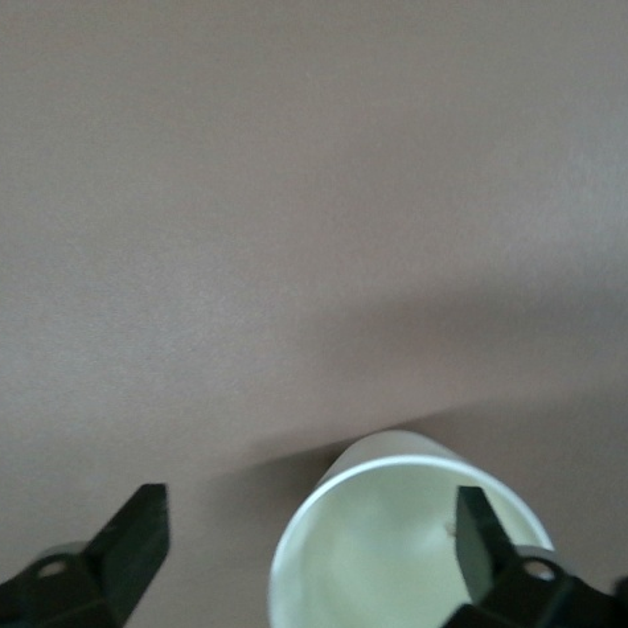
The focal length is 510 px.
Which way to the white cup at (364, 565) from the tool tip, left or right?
right
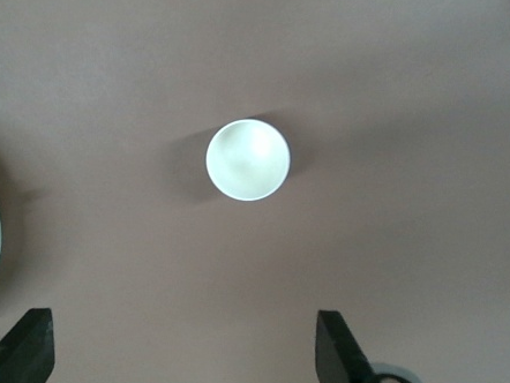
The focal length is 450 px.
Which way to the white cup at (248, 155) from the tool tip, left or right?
right
